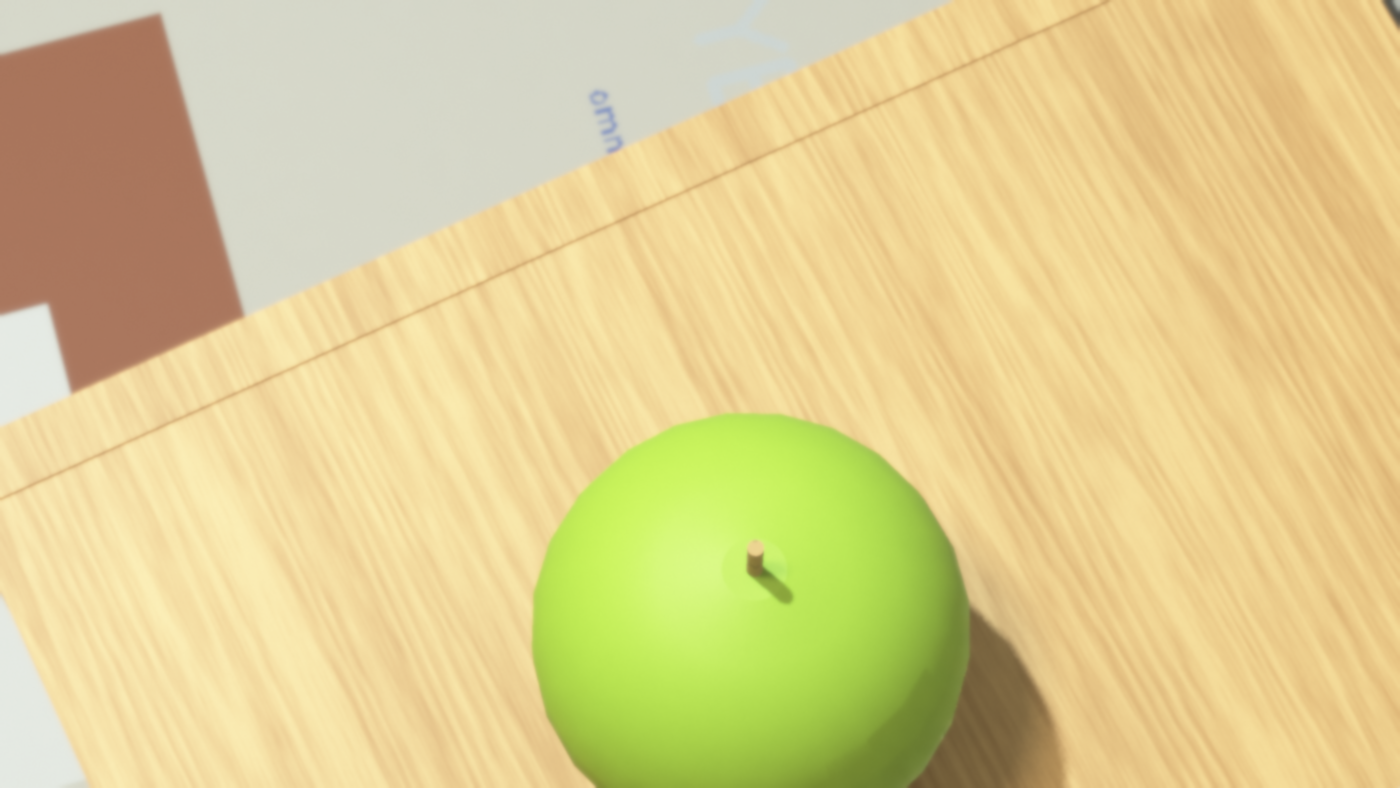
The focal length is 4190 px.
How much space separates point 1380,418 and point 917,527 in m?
0.103

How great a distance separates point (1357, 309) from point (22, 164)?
0.605 m

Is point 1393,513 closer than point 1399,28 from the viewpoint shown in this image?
Yes

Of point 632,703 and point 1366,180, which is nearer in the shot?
point 632,703

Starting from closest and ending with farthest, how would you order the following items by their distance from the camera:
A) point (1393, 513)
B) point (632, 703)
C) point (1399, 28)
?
point (632, 703) < point (1393, 513) < point (1399, 28)

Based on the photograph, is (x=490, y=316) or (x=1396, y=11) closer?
(x=490, y=316)

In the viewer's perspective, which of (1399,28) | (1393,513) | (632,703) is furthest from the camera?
(1399,28)

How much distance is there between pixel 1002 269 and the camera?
70.8cm

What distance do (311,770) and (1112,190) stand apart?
0.168 metres

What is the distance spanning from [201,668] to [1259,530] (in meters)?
0.175

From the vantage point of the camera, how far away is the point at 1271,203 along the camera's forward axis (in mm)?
713

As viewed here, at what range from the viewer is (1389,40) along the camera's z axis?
2.373ft

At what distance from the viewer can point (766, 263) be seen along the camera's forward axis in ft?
2.323

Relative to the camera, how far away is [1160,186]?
2.341 ft

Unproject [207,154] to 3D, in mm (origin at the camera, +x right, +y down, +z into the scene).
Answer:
(-144, -70, 1225)

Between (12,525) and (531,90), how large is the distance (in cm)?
55.7

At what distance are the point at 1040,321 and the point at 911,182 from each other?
1.30 inches

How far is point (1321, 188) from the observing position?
2.341ft

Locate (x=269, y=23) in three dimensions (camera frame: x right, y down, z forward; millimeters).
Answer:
(-127, -110, 1240)

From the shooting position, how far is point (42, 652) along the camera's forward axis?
2.241 ft

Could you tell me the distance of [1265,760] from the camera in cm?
67.8

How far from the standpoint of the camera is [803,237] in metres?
0.710

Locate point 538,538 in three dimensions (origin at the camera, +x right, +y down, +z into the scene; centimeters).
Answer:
(-2.7, 2.4, 69.1)
